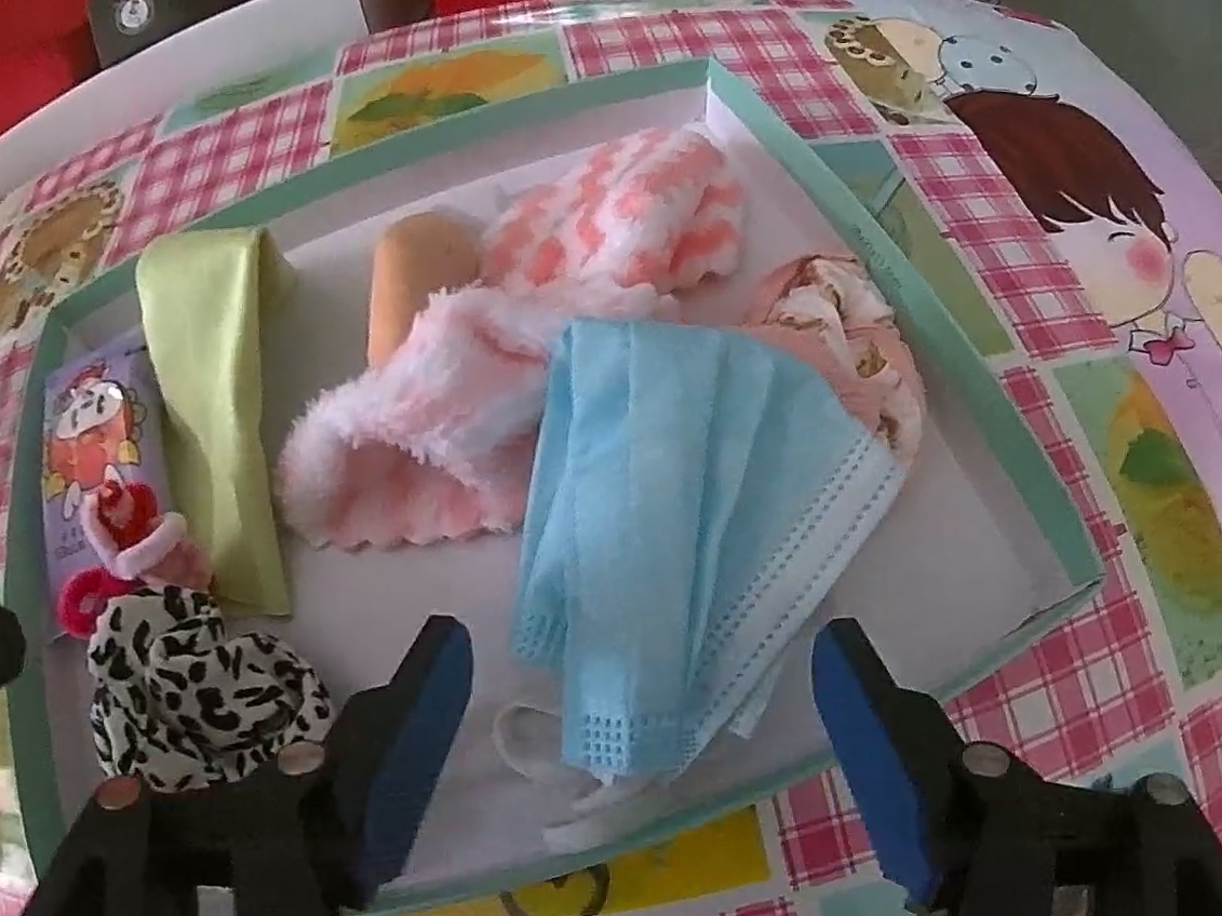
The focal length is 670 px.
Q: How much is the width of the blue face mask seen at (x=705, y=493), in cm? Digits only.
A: 6.5
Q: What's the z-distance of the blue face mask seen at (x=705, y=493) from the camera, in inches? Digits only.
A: 4.9
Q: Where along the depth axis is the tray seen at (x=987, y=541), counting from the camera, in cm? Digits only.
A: 16.2
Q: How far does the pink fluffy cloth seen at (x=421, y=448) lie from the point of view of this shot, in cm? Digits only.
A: 13.8
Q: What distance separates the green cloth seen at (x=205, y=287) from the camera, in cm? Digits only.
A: 15.6
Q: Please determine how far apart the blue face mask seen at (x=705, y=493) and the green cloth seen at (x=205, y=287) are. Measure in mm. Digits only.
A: 149
